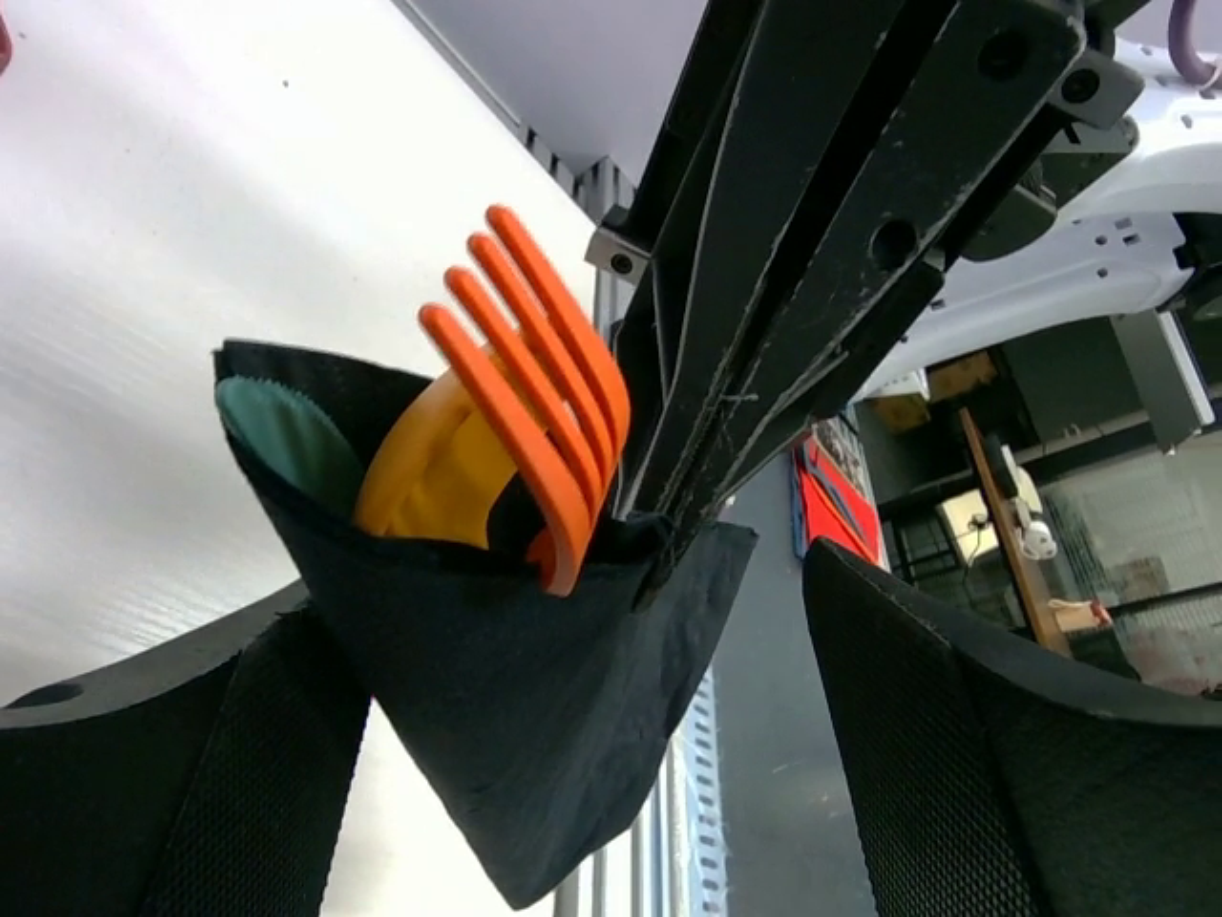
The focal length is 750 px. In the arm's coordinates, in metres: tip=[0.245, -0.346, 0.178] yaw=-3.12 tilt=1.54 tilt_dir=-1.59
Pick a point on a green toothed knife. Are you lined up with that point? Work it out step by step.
Green toothed knife: pixel (289, 440)
Spot straight below the gripper: (596, 554)
Offset right in the picture ≈ -0.074 m
Offset up in the picture ≈ -0.027 m (measured parallel to the ground, though from here the point appears above the landing spot)
Picture right, in the arm's axes = (cos(yaw), sin(yaw)) = (cos(-3.12), sin(-3.12)) = (-1.000, -0.022)
Picture up, in the arm's axes = (-sin(yaw), cos(yaw)) = (0.022, -1.000)
Move = offset right * picture right + offset up * picture up = -0.074 * (-1.000, -0.022) + (-0.027) * (0.022, -1.000) = (0.073, 0.029) m
New position = tip + move = (0.245, -0.346) + (0.073, 0.029) = (0.318, -0.317) m
Distance to move = sqrt(0.073^2 + 0.029^2) = 0.079 m
Lined up (within 0.02 m)? 0.079 >= 0.02, so no
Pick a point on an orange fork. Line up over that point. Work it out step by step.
Orange fork: pixel (537, 365)
Spot straight below the gripper: (596, 554)
Offset right in the picture ≈ -0.061 m
Offset up in the picture ≈ -0.022 m (measured parallel to the ground, though from here the point appears above the landing spot)
Picture right, in the arm's axes = (cos(yaw), sin(yaw)) = (cos(-3.12), sin(-3.12)) = (-1.000, -0.022)
Picture up, in the arm's axes = (-sin(yaw), cos(yaw)) = (0.022, -1.000)
Move = offset right * picture right + offset up * picture up = -0.061 * (-1.000, -0.022) + (-0.022) * (0.022, -1.000) = (0.061, 0.023) m
New position = tip + move = (0.245, -0.346) + (0.061, 0.023) = (0.306, -0.323) m
Distance to move = sqrt(0.061^2 + 0.023^2) = 0.065 m
Lined up before the move (within 0.02 m)? 0.065 >= 0.02, so no
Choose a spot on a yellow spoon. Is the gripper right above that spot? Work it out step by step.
Yellow spoon: pixel (430, 480)
Spot straight below the gripper: (596, 554)
Offset right in the picture ≈ -0.060 m
Offset up in the picture ≈ -0.028 m (measured parallel to the ground, though from here the point appears above the landing spot)
Picture right, in the arm's axes = (cos(yaw), sin(yaw)) = (cos(-3.12), sin(-3.12)) = (-1.000, -0.022)
Picture up, in the arm's axes = (-sin(yaw), cos(yaw)) = (0.022, -1.000)
Move = offset right * picture right + offset up * picture up = -0.060 * (-1.000, -0.022) + (-0.028) * (0.022, -1.000) = (0.059, 0.029) m
New position = tip + move = (0.245, -0.346) + (0.059, 0.029) = (0.304, -0.317) m
Distance to move = sqrt(0.059^2 + 0.029^2) = 0.066 m
Lined up (within 0.02 m)? 0.066 >= 0.02, so no
